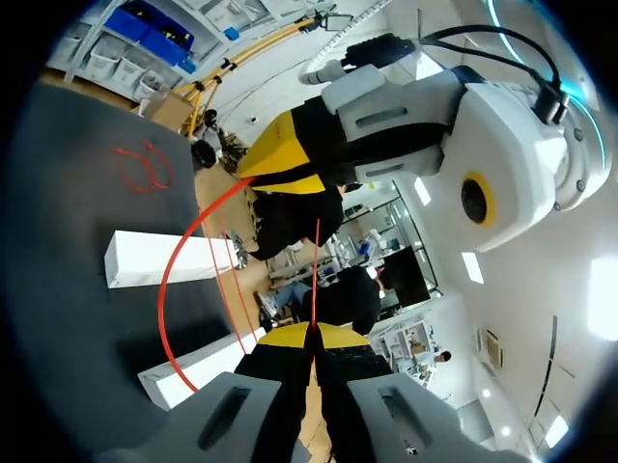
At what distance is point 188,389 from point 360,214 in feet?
18.01

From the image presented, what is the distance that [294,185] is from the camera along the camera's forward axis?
0.12m

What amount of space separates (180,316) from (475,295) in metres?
4.38

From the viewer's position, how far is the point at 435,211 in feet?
12.48

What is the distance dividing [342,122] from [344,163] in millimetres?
31

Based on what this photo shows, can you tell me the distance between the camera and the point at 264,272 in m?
2.06

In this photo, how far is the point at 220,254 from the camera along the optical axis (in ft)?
1.29

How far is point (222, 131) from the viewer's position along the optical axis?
227.8 centimetres

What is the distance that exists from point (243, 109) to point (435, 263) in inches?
225.37

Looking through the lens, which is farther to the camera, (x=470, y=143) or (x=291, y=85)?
(x=291, y=85)

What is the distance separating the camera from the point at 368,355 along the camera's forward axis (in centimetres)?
6.5

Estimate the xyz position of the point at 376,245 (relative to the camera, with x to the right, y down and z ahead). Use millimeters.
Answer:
(996, 155, 3171)

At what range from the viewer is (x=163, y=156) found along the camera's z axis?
436 millimetres

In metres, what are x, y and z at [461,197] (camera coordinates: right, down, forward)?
(0.079, -0.021, 0.087)

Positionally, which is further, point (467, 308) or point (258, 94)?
point (467, 308)

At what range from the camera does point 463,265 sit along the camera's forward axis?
10.485 feet

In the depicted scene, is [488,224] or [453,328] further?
[453,328]
